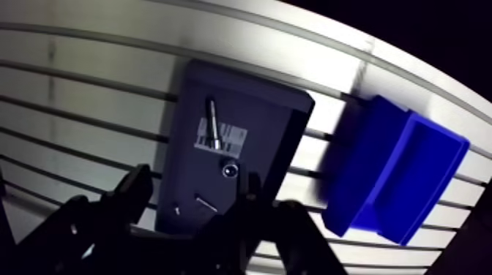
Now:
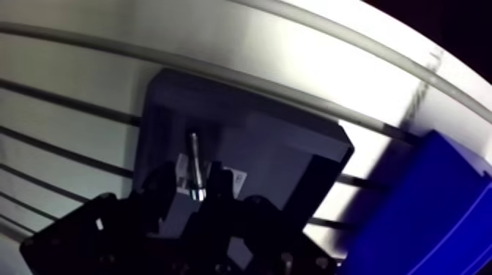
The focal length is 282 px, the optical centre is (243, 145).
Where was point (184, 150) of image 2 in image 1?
[205, 114]
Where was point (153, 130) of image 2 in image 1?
[184, 100]
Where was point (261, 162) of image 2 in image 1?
[256, 121]
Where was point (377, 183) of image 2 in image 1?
[342, 138]
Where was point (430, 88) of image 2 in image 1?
[368, 64]
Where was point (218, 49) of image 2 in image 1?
[226, 47]
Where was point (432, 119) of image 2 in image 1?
[375, 87]
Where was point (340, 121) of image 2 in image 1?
[307, 90]
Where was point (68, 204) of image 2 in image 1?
[107, 172]
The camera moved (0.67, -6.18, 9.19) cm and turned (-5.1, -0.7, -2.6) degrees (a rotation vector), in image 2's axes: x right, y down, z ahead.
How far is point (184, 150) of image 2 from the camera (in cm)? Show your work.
Match in image 1: (205, 114)
Lens distortion: small
Without the rotation = (205, 114) rotated by (5.1, 0.7, 2.6) degrees = (210, 87)
Shift in y = 87 − 150 = -63 px
Pixels from centre = 87 − 145 = -58 px
Depth = (focal length × move down − pixels from centre × move ahead) / shift = (282 × (-6.18) − (-58) × 9.19) / (-63) = (-1742.76 − (-533.02)) / (-63) = -1209.74 / (-63) = 19.2 cm
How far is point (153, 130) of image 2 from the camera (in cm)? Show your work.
Match in image 1: (184, 100)
Lens distortion: small
Without the rotation = (184, 100) rotated by (5.1, 0.7, 2.6) degrees = (189, 71)
Shift in y = 71 − 130 = -59 px
Pixels from centre = 71 − 145 = -74 px
Depth = (focal length × move down − pixels from centre × move ahead) / shift = (282 × (-6.18) − (-74) × 9.19) / (-59) = (-1742.76 − (-680.06)) / (-59) = -1062.7 / (-59) = 18.0 cm
